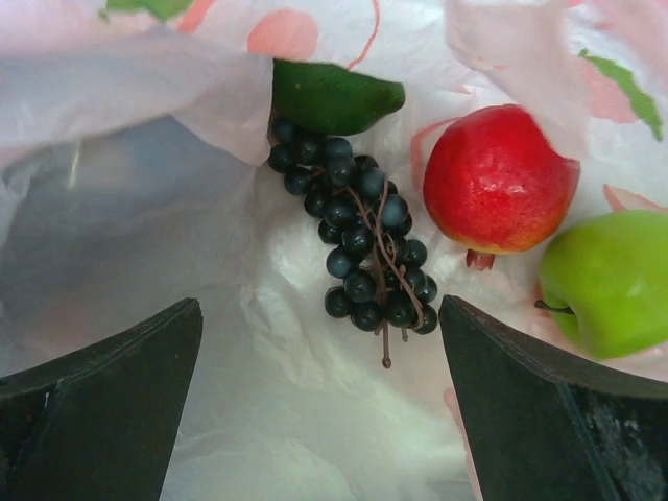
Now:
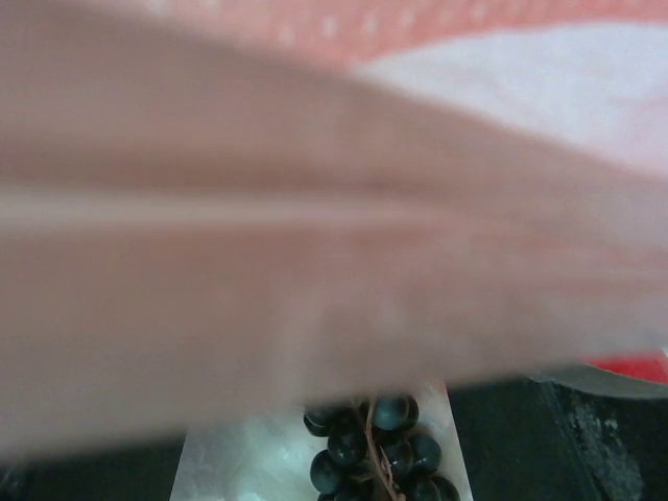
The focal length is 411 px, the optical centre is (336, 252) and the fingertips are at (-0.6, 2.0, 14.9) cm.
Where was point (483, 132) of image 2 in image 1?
out of view
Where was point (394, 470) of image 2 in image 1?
[396, 252]
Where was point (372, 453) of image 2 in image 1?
[379, 242]
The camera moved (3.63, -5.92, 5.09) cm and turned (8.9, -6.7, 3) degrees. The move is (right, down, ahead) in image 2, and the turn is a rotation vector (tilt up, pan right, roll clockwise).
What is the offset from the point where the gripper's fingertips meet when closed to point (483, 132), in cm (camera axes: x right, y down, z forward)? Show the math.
Match in image 1: out of view, so can't triangulate
Depth ≈ 19.5 cm
Right of the camera = (x - centre x) * depth / focal length = (483 - 336) * 19.5 / 411 = 7.0 cm
Down from the camera = (y - centre y) * depth / focal length = (132 - 252) * 19.5 / 411 = -5.7 cm
From the fingertips = (right, down, depth) - fingertips = (7.0, -5.7, 19.5) - (-0.6, 2.0, 14.9) = (7.6, -7.7, 4.6) cm
Is that point where the fingertips would close? no
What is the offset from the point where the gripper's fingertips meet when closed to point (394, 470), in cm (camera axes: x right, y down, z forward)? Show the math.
Match in image 1: (396, 252)
Lens distortion: small
Without the rotation = (396, 252) rotated by (-8.9, 6.7, -3) degrees = (449, 313)
Parallax in y = 313 - 470 = -157 px
Pixels from centre = 313 - 252 = 61 px
Depth = (focal length * move down - pixels from centre * move ahead) / parallax = (411 * (-5.92) - 61 * 5.09) / (-157) = (-2433.12 - 310.49) / (-157) = -2743.61 / (-157) = 17.5 cm
Right of the camera = (x - centre x) * depth / focal length = (394 - 336) * 17.5 / 411 = 2.5 cm
Down from the camera = (y - centre y) * depth / focal length = (470 - 252) * 17.5 / 411 = 9.3 cm
From the fingertips = (right, down, depth) - fingertips = (2.5, 9.3, 17.5) - (-0.6, 2.0, 14.9) = (3.1, 7.3, 2.6) cm
Is that point where the fingertips would close? no
